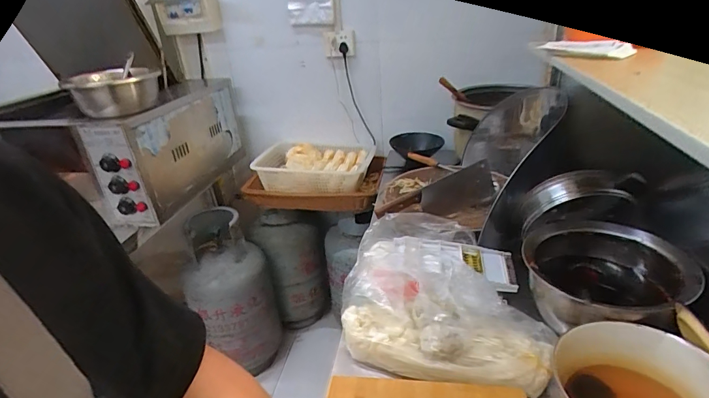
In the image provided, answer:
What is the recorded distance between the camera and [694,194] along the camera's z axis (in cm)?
73.9

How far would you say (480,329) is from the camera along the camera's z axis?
26.96 inches

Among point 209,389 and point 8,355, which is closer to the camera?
point 8,355

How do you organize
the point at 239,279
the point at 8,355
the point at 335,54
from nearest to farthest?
the point at 8,355 < the point at 335,54 < the point at 239,279

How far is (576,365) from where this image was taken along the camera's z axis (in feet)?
2.082

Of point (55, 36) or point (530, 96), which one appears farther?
point (55, 36)

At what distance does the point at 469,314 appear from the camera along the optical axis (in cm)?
69.7

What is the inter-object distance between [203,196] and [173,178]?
452 mm

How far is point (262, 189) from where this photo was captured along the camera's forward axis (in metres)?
1.376

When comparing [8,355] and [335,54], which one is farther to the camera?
[335,54]

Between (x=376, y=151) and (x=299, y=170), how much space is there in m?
0.304

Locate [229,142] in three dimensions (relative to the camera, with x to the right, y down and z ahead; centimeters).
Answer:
(-44.4, -20.0, 144.0)

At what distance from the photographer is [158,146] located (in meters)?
1.099

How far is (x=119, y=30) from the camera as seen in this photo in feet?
3.945

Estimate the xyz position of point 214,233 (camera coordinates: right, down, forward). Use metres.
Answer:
(-0.472, 0.116, 1.369)

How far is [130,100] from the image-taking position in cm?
103.3

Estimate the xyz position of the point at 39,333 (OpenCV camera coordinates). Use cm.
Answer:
(-14.7, 6.3, 18.9)

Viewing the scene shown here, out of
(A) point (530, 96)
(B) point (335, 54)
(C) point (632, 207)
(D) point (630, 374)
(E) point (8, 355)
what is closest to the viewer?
(E) point (8, 355)

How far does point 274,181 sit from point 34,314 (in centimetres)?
120.5

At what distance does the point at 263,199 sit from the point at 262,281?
30.1 centimetres

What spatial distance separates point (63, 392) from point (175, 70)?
136.1 cm

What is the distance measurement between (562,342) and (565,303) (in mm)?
67

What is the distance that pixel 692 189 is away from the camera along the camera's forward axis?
0.735 meters
